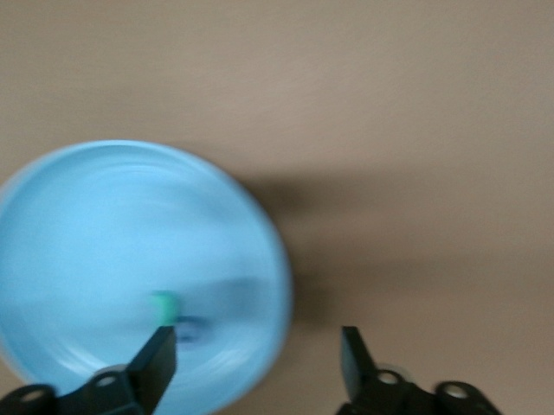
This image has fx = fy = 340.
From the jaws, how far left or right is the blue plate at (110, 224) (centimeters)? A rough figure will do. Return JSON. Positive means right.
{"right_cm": -10}
